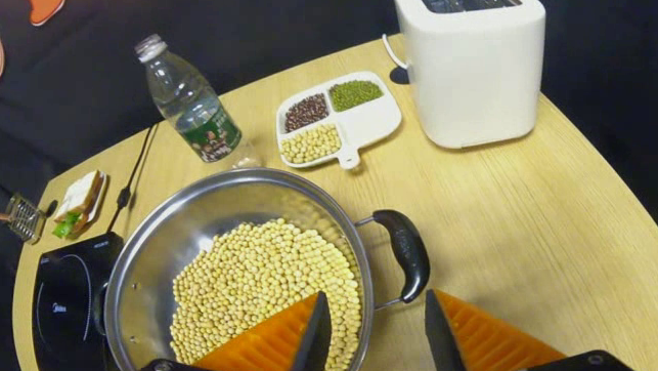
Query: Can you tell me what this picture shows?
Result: A gripper with orange and black fingers is over a wooden table holding a metal pan of yellow beans, a divided tray of beans, a plastic bottle, a sandwich and a white appliance.
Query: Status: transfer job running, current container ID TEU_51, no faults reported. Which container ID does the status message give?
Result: The container ID is TEU_51.
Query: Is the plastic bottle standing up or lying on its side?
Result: Standing upright
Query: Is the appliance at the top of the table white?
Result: Yes, it's white
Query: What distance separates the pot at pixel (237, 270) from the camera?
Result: About 0.305 meters.
